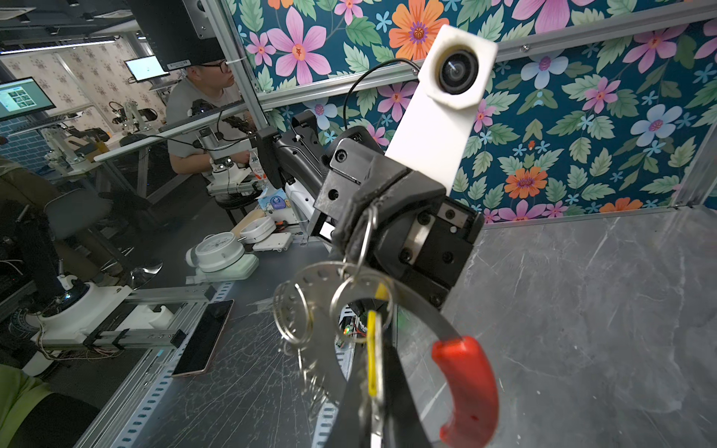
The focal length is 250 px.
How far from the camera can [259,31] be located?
21.04 inches

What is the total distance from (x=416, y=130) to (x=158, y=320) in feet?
2.603

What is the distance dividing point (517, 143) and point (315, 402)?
2.218ft

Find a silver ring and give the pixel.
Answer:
(368, 232)

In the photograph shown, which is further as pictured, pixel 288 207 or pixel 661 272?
pixel 288 207

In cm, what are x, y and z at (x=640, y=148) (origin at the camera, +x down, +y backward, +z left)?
(-15.0, -59.9, -62.8)

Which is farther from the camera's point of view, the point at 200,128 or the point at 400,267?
the point at 200,128

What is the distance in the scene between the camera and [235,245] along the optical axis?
69.7cm

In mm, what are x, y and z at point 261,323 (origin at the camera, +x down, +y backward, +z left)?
(231, -577, 261)

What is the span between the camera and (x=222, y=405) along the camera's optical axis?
45.8 cm

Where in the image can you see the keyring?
(322, 273)

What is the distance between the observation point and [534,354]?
0.426 meters

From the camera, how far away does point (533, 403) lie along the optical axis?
0.377m

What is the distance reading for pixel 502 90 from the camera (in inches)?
22.13

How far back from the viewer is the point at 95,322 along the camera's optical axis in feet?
2.078

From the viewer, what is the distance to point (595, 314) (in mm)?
455

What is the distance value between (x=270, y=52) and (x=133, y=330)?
69.2cm

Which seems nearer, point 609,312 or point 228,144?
point 609,312

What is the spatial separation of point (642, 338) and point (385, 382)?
569 millimetres
